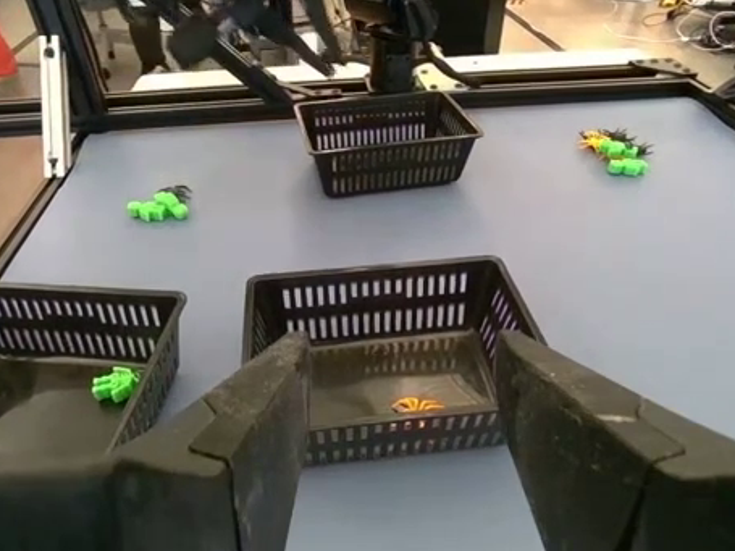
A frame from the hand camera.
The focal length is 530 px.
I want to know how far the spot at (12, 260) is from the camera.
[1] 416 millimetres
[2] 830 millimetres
1

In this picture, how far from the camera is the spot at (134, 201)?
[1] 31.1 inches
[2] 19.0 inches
2

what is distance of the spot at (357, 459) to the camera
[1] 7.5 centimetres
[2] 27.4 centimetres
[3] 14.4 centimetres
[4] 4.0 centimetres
2

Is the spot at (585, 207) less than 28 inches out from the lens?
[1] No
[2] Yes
2

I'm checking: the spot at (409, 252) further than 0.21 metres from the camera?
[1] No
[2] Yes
2

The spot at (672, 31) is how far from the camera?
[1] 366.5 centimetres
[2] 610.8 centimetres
1

